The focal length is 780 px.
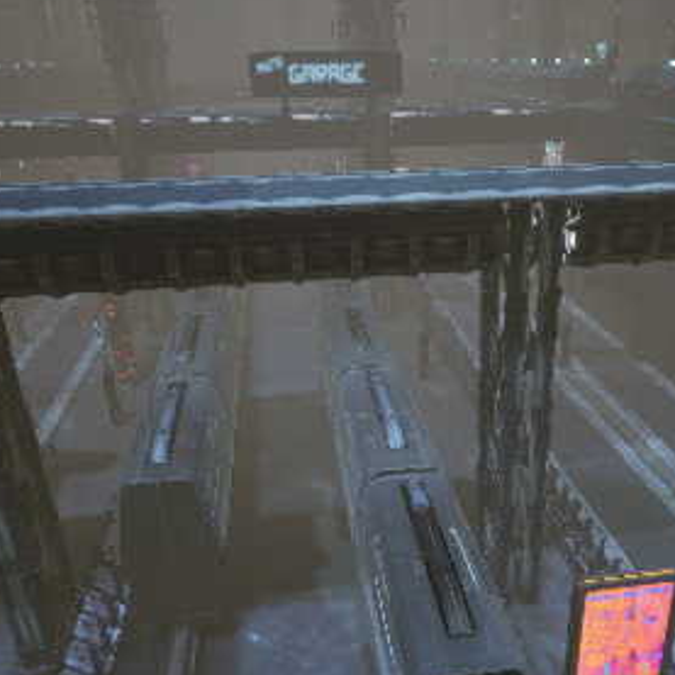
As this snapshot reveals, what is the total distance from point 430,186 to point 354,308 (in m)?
16.0

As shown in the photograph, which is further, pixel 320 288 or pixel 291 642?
pixel 320 288

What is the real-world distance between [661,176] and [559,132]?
29962mm

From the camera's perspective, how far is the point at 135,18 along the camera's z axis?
2132 inches

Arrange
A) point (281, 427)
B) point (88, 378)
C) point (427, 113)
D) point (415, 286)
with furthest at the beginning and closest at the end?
point (415, 286) > point (427, 113) > point (88, 378) > point (281, 427)

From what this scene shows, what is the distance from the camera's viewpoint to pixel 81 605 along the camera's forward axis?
73.7ft

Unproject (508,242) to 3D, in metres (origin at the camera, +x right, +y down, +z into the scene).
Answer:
(4.36, -2.24, 19.94)

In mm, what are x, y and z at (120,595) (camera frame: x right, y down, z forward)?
(-6590, 8031, 23803)

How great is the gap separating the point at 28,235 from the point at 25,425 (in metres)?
6.70

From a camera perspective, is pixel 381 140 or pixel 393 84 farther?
pixel 381 140

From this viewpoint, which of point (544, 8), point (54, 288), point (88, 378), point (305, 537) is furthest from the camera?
point (544, 8)

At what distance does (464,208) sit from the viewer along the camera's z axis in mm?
18081

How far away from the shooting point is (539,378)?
1994 centimetres

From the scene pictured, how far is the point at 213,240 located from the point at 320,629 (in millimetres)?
12601

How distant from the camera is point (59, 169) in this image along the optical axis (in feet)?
273

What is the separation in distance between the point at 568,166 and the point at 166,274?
11.0 m

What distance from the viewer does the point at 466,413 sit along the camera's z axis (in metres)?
36.3

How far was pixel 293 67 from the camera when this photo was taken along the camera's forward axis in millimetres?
43447

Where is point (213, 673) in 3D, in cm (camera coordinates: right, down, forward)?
(-364, 992, 2205)

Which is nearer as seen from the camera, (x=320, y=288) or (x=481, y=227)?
(x=481, y=227)

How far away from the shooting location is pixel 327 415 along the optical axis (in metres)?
39.7

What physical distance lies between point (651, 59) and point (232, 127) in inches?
1519

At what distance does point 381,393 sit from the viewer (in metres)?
25.3
